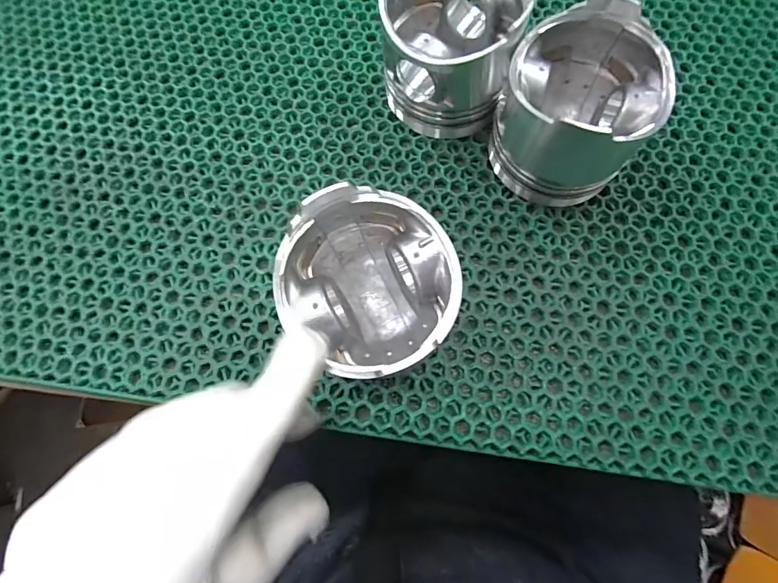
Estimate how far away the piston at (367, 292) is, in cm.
23.0
